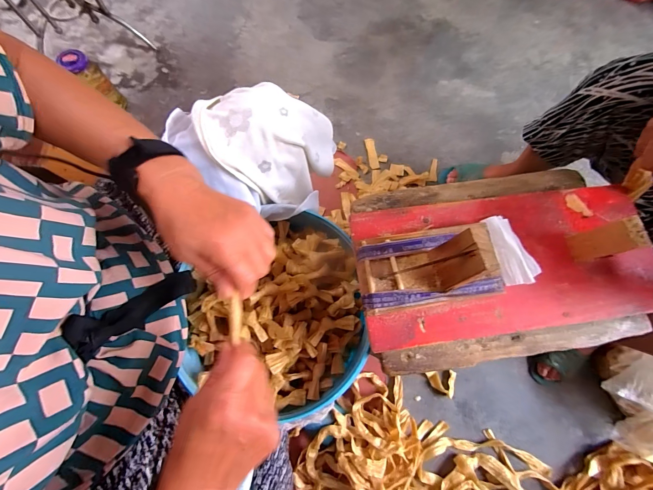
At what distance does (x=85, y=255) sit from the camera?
0.918 feet

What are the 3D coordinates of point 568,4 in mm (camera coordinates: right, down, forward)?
(942, -934, 1116)

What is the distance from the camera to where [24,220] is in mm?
230

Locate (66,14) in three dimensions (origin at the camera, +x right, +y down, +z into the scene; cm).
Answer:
(-96.2, -85.3, 106.2)

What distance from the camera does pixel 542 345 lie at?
1.126 ft

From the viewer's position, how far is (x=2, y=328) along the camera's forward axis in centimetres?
21.6

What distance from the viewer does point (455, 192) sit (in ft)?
1.280

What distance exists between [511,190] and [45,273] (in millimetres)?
516

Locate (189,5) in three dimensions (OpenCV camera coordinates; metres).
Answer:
(-0.535, -0.933, 1.118)

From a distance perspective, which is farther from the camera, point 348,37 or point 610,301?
point 348,37

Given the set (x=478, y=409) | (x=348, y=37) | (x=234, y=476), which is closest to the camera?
(x=234, y=476)

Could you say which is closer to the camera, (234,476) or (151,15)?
(234,476)

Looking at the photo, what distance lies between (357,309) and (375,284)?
14.7 cm

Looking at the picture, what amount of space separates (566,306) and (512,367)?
0.501 metres

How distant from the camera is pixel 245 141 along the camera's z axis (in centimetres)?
37.8

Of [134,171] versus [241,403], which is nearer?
[241,403]

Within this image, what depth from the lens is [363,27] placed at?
41.66 inches

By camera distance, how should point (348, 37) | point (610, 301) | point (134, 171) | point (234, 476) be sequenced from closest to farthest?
point (234, 476), point (134, 171), point (610, 301), point (348, 37)

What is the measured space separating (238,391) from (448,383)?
65.4 cm

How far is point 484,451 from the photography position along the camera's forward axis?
0.681 m

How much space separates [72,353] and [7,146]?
202 mm

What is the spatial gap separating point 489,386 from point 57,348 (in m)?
0.848

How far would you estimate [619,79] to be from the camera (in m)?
0.472
